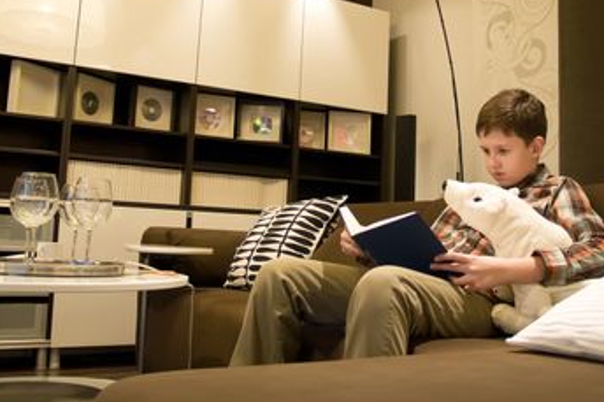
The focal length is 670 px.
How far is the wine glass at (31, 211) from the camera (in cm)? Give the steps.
Edges: (31, 171), (31, 260)
Physical size ≈ 18.7 cm
Size in the image = 260 − 171 = 89 px
Distance from the camera = focal length × physical size / size in the image = 670 × 18.7 / 89 = 140.8 cm
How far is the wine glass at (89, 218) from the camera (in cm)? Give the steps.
Edges: (84, 175), (89, 260)
Physical size ≈ 19.1 cm
Size in the image = √((89 − 84)² + (260 − 175)²) = 85 px
Distance from the camera = focal length × physical size / size in the image = 670 × 19.1 / 85 = 150.6 cm
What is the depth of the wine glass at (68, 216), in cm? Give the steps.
Edges: (63, 185), (76, 259)
Physical size ≈ 16.8 cm
Size in the image = √((76 − 63)² + (259 − 185)²) = 75 px
Distance from the camera = focal length × physical size / size in the image = 670 × 16.8 / 75 = 150.1 cm
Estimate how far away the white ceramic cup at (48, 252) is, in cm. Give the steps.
Edges: (36, 251), (61, 251)
Physical size ≈ 6.0 cm
Size in the image = 61 − 36 = 25 px
Distance from the camera = focal length × physical size / size in the image = 670 × 6.0 / 25 = 160.8 cm
